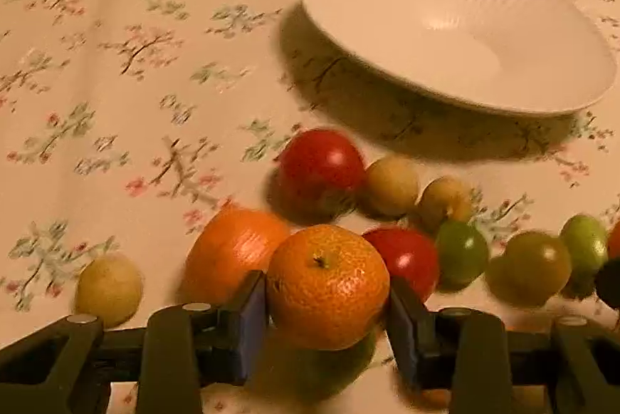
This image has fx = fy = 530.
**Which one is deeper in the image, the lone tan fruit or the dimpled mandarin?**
The lone tan fruit, it's more distant.

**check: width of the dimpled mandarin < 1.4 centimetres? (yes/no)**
No

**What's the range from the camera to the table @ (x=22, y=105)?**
Depth: 27 centimetres.

